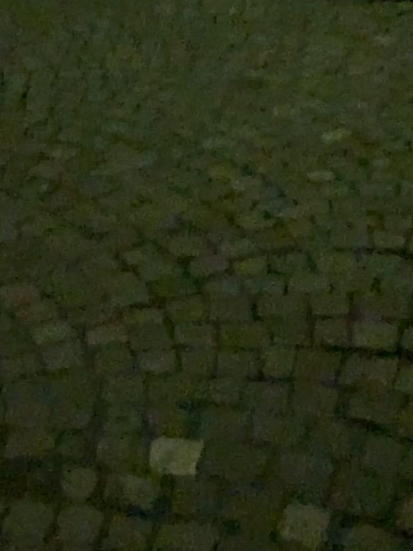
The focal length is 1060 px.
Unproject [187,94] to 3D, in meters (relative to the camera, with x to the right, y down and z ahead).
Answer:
(-0.06, -0.58, 3.37)

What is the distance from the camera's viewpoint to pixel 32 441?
191 cm

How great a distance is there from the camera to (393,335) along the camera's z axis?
7.27 feet

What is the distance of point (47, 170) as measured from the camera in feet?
9.60

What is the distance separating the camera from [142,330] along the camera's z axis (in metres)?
2.24

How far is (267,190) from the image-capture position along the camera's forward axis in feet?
9.22

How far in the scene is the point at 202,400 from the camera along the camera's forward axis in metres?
2.02

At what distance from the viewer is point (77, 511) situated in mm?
1756

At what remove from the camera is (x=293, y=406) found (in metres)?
2.01

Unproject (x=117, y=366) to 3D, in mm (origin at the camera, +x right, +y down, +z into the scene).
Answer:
(-177, 178, 2124)

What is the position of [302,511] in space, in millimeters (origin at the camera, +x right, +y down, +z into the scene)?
(153, 376, 1771)

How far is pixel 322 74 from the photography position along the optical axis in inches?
139
